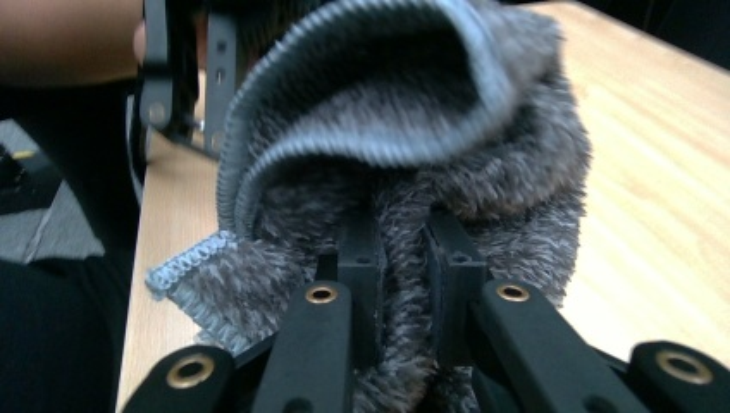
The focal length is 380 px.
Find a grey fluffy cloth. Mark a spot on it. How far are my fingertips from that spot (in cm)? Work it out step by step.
Where the fingertips would meet: pixel (394, 228), depth ≈ 11.2 cm
Grey fluffy cloth: pixel (402, 114), depth ≈ 7.8 cm
Ahead = object depth − fingertip depth = 7.8 − 11.2 = -3.4 cm
Right of the fingertips ≈ -0.1 cm
Down from the fingertips ≈ -2.6 cm
Distance = √(ahead² + right² + down²) = √((-3.4)² + (-0.1)² + (-2.6)²) = 4.3 cm
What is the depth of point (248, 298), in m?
0.09
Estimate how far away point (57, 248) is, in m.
1.15
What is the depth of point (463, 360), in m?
0.08
